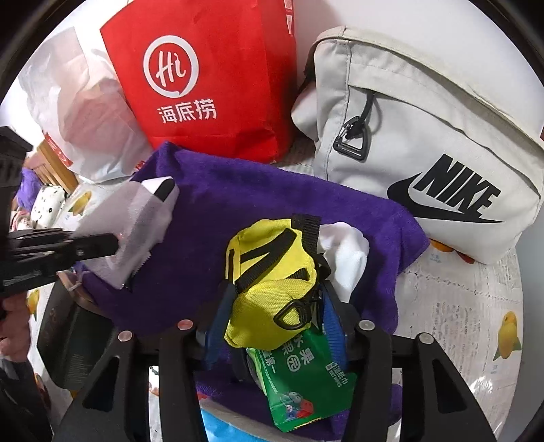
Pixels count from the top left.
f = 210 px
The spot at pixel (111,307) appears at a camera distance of 0.143 m.
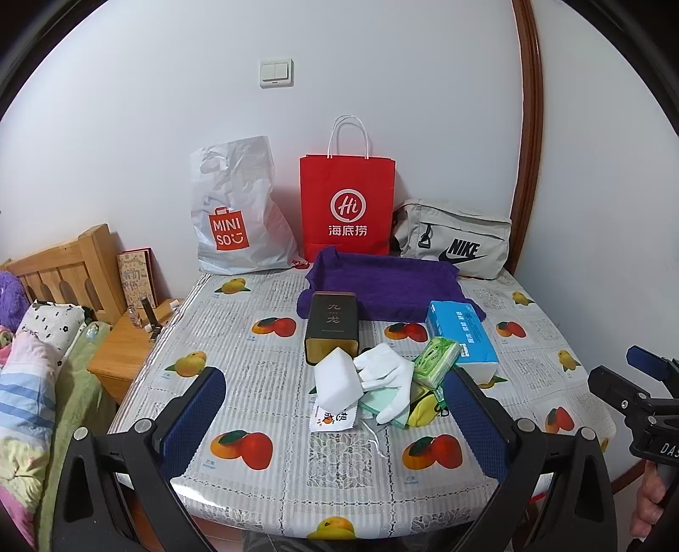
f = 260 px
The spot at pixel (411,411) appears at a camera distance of 0.310 m.
